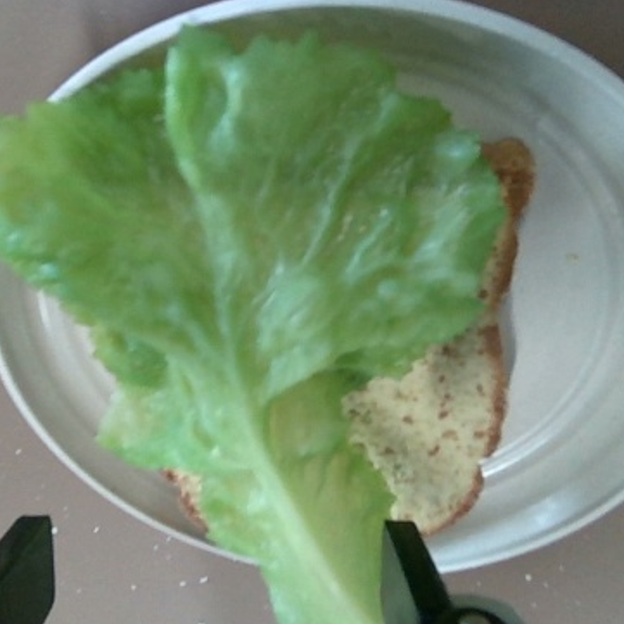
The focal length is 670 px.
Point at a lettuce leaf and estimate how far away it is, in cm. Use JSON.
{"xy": [263, 280], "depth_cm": 13.8}
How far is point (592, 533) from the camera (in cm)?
25.6
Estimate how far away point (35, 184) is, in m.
0.132
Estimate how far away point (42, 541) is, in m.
0.146
